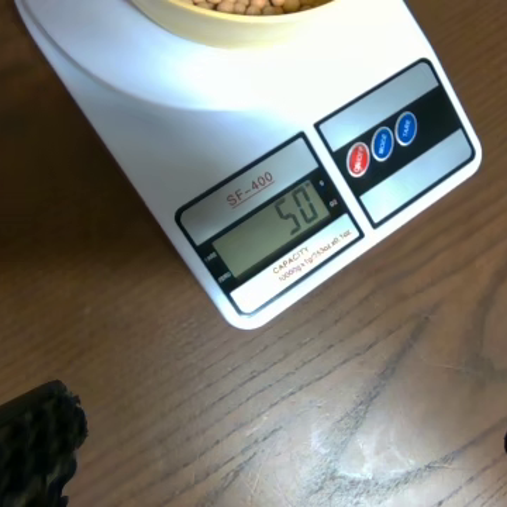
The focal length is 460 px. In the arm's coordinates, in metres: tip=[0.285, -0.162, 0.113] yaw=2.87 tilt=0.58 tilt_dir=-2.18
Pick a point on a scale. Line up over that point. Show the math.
Scale: pixel (290, 145)
Where the gripper would land: (242, 349)
Gap right in the image ~ 0.017 m
Gap up in the image ~ 0.089 m
Image right, in the arm's axes = (cos(yaw), sin(yaw)) = (cos(2.87), sin(2.87)) = (-0.963, 0.268)
Image up, in the arm's axes = (-sin(yaw), cos(yaw)) = (-0.268, -0.963)
Move = gap right * image right + gap up * image up = 0.017 * (-0.963, 0.268) + 0.089 * (-0.268, -0.963) = (-0.040, -0.081) m
Goal = tip + move = (0.285, -0.162) + (-0.040, -0.081) = (0.245, -0.243) m
Length of the move = sqrt((-0.040)**2 + (-0.081)**2) = 0.090 m
Lined up to begin with (within 0.02 m)? 0.090 >= 0.02, so no
